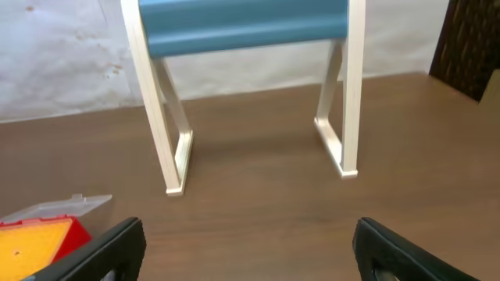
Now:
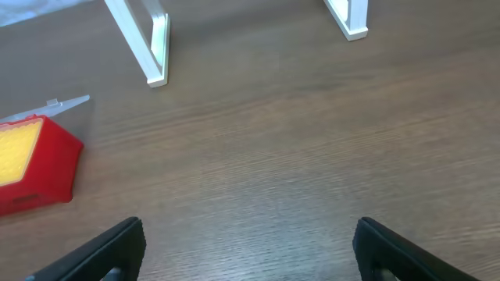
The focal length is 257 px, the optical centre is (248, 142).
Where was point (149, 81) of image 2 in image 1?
[168, 191]
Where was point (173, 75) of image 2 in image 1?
[190, 187]
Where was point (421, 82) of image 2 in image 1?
[403, 228]
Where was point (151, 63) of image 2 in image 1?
[173, 174]
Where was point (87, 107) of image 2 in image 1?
[108, 206]
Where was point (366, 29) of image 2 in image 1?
[356, 172]
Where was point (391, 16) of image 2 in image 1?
[376, 163]
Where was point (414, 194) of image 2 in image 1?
out of view
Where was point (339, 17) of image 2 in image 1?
[334, 158]
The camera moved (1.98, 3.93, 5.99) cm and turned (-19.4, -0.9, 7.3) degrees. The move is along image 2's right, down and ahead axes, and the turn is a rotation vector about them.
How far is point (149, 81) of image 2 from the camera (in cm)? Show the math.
Same point in image 1: (168, 191)
Lens distortion: small
With the camera's turn undone = (168, 191) rotated by (19.4, 0.9, -7.3) degrees = (175, 113)
Parallax in y = 113 − 81 = 32 px
Pixels from centre = 113 − 142 = -29 px
Depth = (focal length × move down − pixels from centre × move ahead) / parallax = (257 × 3.93 − (-29) × 5.99) / 32 = (1010.01 − (-173.71)) / 32 = 1183.72 / 32 = 37.0 cm
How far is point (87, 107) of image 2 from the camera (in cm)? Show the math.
Same point in image 1: (108, 206)
Lens distortion: small
With the camera's turn undone = (108, 206) rotated by (19.4, 0.9, -7.3) degrees = (121, 134)
Parallax in x = 121 − 87 = 34 px
Pixels from centre = 121 − 248 = -127 px
Depth = (focal length × move right − pixels from centre × move ahead) / parallax = (257 × 1.98 − (-127) × 5.99) / 34 = (508.86 − (-760.73)) / 34 = 1269.59 / 34 = 37.3 cm
